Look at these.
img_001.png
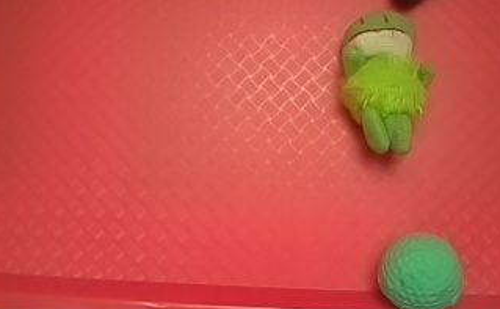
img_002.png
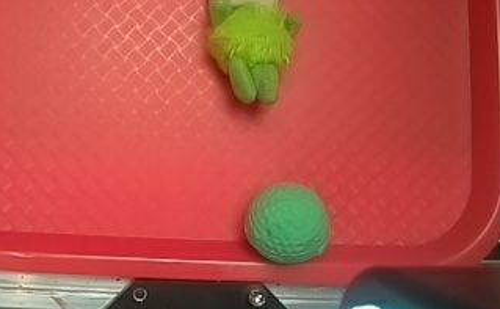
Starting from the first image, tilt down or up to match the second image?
Down.

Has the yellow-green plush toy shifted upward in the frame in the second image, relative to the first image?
Yes.

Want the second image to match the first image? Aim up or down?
Up.

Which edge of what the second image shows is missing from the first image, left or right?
Right.

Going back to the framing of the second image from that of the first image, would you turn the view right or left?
Right.

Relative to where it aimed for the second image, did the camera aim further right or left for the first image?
Left.

